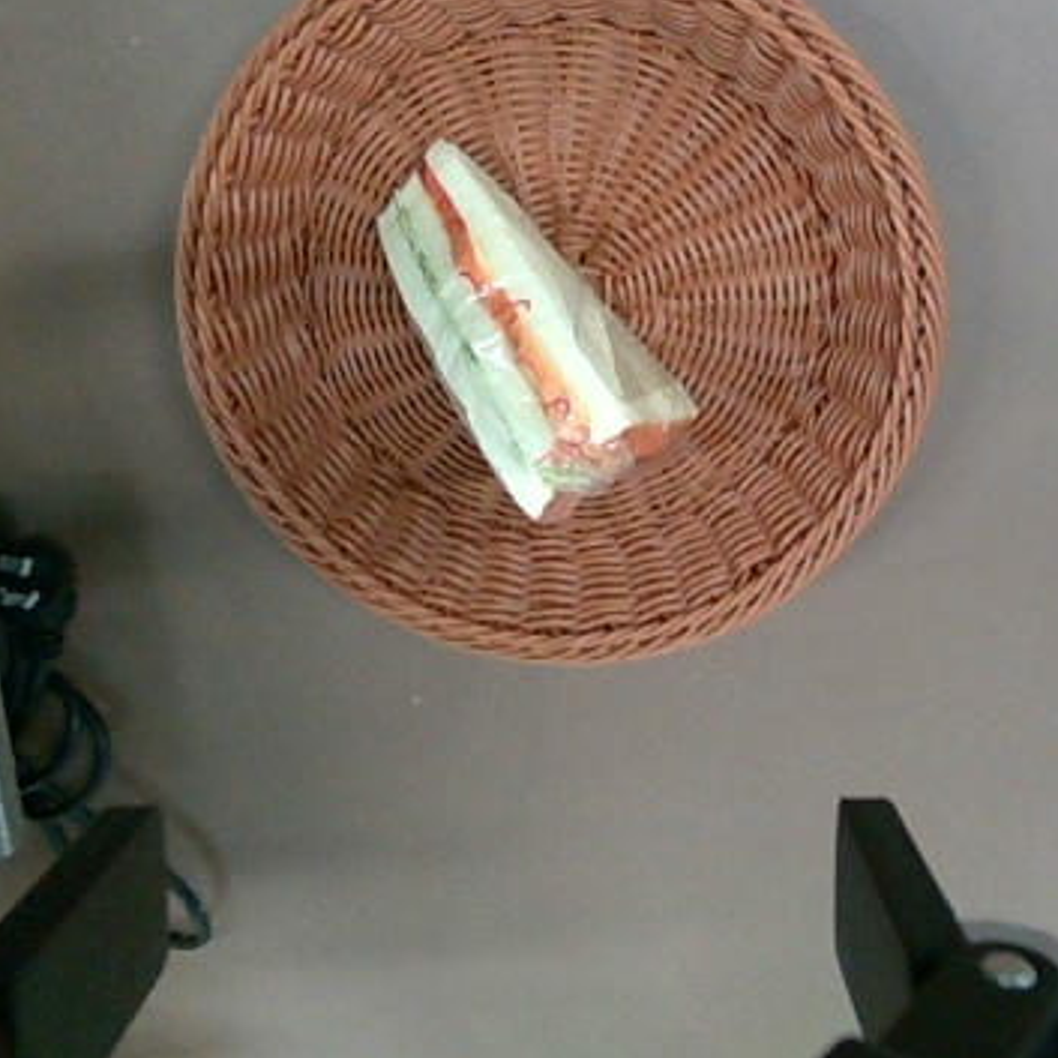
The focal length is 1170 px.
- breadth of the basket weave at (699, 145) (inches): 11
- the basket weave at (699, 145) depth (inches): 18
